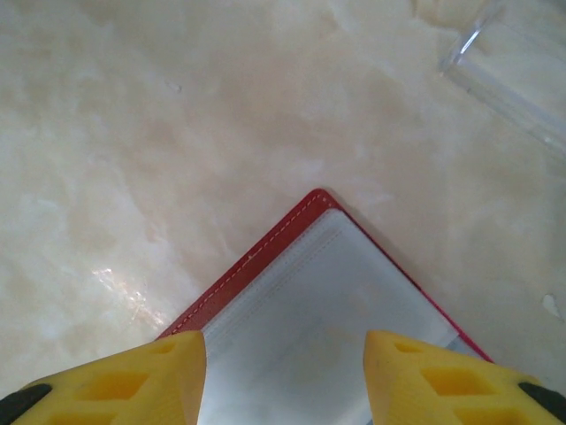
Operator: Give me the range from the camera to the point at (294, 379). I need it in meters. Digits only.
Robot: 0.14
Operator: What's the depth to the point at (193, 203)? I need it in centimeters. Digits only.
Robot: 15
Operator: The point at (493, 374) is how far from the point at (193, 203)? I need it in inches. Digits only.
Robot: 5
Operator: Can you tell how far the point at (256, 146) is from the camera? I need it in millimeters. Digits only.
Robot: 149
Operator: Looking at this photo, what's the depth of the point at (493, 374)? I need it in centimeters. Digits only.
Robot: 7
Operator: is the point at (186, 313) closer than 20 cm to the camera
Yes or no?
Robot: Yes.
